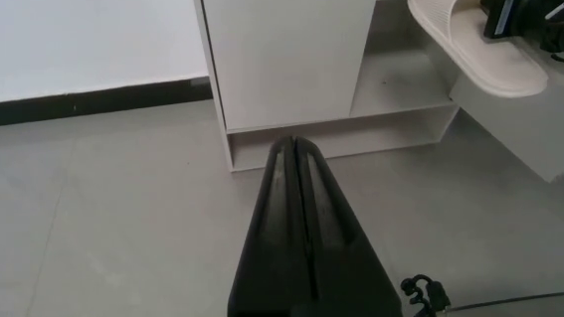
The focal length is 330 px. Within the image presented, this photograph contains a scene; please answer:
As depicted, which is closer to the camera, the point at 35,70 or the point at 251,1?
the point at 251,1

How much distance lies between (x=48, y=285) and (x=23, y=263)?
2.76 inches

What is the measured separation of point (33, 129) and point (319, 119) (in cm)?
65.5

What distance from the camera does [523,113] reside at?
1.664ft

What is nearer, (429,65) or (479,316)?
(479,316)

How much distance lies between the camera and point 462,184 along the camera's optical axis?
68.2 centimetres

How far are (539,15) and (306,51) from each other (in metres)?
0.266

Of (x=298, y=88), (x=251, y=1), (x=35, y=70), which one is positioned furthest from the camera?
(x=35, y=70)

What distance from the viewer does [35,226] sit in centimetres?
59.3

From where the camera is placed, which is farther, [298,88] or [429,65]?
[429,65]

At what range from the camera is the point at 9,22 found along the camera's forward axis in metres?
0.579

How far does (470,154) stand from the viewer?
0.725 metres

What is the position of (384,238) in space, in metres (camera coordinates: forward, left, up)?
(0.604, -0.186, -0.148)

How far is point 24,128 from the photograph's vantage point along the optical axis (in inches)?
28.47

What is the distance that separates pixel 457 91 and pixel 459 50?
0.314 metres

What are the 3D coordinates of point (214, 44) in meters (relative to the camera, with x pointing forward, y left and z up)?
(0.437, 0.093, 0.155)

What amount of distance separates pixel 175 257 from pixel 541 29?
579mm

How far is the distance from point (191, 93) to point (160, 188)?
24.6cm

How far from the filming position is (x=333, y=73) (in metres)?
0.519

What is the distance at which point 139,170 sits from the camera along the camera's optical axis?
2.203ft

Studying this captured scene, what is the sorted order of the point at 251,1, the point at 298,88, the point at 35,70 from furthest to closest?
the point at 35,70 > the point at 298,88 > the point at 251,1

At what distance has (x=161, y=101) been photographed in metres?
0.766

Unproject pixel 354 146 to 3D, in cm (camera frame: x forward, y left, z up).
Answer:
(71.2, -15.4, 2.6)
